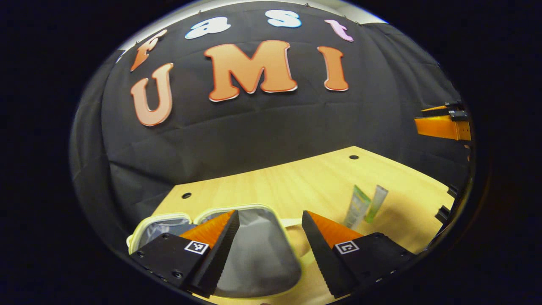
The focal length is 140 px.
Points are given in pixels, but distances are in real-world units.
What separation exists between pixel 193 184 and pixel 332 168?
0.706 metres

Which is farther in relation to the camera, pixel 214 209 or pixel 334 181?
pixel 334 181

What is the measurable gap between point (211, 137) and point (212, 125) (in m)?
0.059

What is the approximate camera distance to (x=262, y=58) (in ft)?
1.466

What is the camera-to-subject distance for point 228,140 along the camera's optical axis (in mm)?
589

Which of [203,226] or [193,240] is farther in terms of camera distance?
[203,226]

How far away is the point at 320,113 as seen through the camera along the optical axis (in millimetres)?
637

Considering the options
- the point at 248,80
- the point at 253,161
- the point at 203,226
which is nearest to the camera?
the point at 203,226

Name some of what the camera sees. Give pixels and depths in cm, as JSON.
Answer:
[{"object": "light wooden table", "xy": [296, 182], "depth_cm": 53.4}, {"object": "small suitcase", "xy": [258, 250], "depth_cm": 24.4}]

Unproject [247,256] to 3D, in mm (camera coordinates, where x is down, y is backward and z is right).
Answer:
(266, -224, -53)

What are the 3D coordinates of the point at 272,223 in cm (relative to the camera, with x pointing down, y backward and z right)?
(20.6, -32.1, 0.4)

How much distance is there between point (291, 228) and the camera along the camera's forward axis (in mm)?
288

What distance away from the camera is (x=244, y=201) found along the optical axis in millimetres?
466

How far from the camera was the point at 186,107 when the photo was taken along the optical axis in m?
0.464

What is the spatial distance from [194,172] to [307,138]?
620 millimetres

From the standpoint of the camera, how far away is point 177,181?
1.996 ft

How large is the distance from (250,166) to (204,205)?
1.052ft

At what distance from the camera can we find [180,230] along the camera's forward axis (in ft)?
0.860
